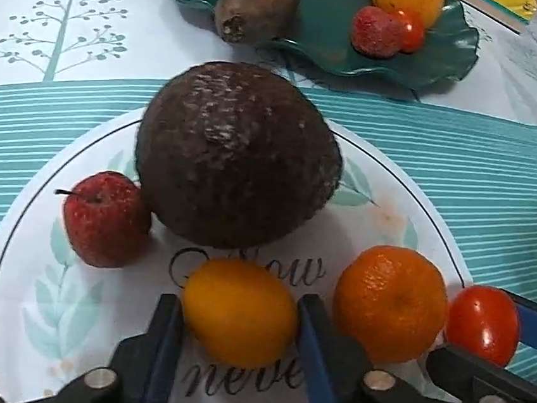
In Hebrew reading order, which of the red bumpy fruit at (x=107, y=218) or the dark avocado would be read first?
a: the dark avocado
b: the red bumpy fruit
a
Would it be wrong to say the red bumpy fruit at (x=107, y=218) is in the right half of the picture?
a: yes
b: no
a
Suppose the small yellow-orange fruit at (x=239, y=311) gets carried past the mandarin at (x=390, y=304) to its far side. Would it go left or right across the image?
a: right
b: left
a
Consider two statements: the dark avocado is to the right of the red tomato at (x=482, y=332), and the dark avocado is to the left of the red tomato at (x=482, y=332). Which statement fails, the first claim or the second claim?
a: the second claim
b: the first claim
b
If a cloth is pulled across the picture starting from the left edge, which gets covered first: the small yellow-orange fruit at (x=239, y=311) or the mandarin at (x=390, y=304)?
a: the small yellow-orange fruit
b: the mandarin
a
